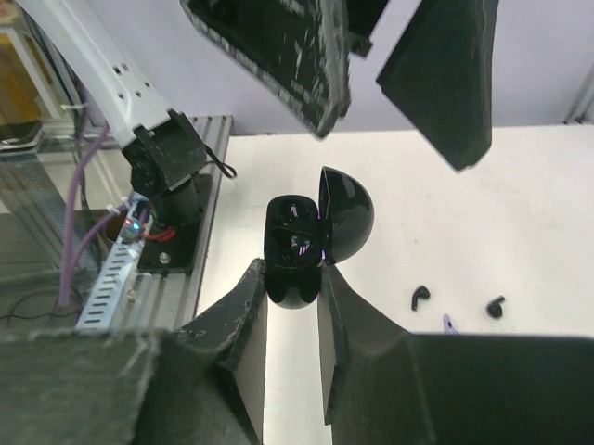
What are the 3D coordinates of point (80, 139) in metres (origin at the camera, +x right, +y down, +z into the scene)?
(-0.423, -0.166, 0.694)

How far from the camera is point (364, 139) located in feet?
2.17

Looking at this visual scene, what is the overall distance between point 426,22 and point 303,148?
484mm

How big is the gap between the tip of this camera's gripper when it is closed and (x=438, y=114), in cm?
9.1

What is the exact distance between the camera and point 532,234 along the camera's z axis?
1.565 ft

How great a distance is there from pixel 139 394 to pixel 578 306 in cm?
49.1

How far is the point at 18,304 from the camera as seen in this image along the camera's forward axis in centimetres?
76.2

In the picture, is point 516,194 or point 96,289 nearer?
point 96,289

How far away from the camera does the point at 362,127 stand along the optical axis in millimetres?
760

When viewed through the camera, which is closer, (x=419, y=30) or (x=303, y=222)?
(x=303, y=222)

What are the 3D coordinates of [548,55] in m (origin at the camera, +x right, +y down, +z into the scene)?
(0.469, -0.320, 0.672)

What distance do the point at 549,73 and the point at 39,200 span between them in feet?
3.45

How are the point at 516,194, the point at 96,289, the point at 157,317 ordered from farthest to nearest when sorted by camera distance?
1. the point at 516,194
2. the point at 96,289
3. the point at 157,317

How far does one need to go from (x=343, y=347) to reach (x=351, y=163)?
551 mm

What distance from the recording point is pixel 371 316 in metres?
0.09

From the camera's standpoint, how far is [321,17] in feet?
0.31

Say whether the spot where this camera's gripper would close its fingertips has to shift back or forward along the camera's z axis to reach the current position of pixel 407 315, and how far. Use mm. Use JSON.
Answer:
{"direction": "forward", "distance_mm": 242}

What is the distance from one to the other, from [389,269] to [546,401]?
420mm

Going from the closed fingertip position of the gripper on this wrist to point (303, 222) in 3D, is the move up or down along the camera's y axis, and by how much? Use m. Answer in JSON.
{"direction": "up", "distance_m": 0.019}

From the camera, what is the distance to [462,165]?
14.8 cm

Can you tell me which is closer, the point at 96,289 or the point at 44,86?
the point at 96,289

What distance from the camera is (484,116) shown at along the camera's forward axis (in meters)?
0.14

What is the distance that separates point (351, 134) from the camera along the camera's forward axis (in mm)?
673

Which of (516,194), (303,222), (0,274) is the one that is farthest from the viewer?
(0,274)

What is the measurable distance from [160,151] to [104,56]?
109 mm

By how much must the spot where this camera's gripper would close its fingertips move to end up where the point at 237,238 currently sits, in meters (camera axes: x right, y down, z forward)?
(-0.081, 0.001, 0.334)

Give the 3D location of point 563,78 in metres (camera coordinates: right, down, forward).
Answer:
(0.523, -0.289, 0.704)
